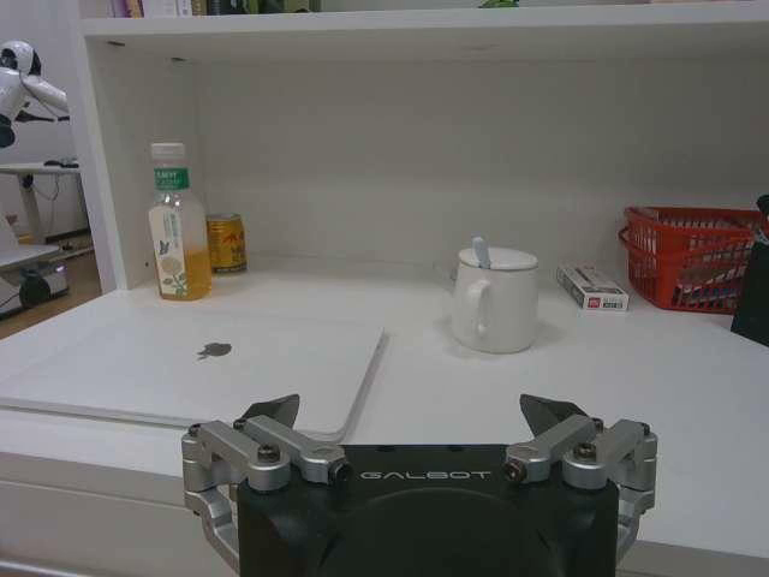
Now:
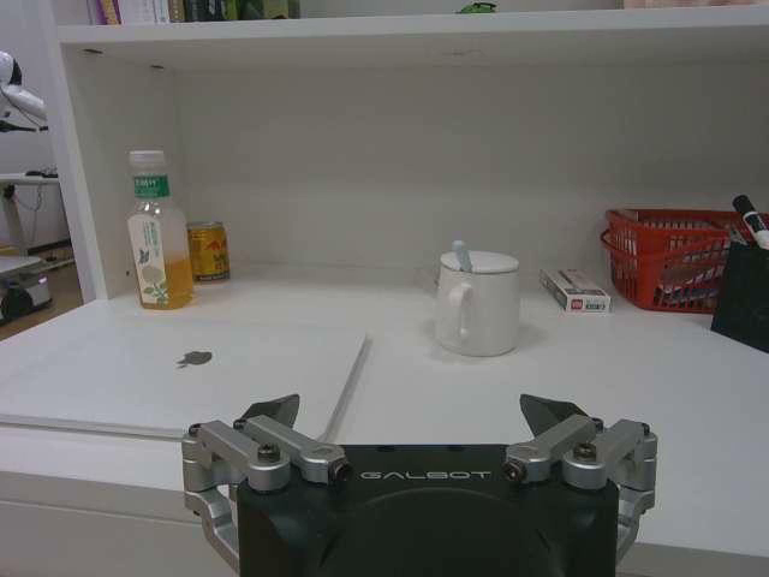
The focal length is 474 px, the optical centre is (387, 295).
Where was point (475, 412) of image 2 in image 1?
[492, 409]
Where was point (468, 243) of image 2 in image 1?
[486, 240]
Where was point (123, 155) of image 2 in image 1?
[144, 147]
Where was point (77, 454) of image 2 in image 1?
[102, 442]
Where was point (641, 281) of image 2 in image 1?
[659, 281]
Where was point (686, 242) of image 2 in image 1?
[707, 241]
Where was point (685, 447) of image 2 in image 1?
[704, 449]
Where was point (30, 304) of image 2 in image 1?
[48, 292]
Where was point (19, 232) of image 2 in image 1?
[38, 221]
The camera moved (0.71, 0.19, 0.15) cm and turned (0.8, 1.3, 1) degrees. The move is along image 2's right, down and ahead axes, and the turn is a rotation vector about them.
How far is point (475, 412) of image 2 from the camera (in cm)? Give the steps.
Match in image 1: (492, 409)
Lens distortion: small
Without the rotation = (492, 409) rotated by (-0.8, -1.3, -1) degrees = (483, 414)
Disparity in x = 483 - 475 = 8 px, too small to triangulate
Depth: about 39.4 cm
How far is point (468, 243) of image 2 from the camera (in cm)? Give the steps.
Match in image 1: (486, 240)
Lens distortion: small
Without the rotation = (486, 240) rotated by (-0.8, -1.3, -1) degrees = (474, 245)
Disparity in x = 474 - 468 = 6 px, too small to triangulate
Depth: about 79.5 cm
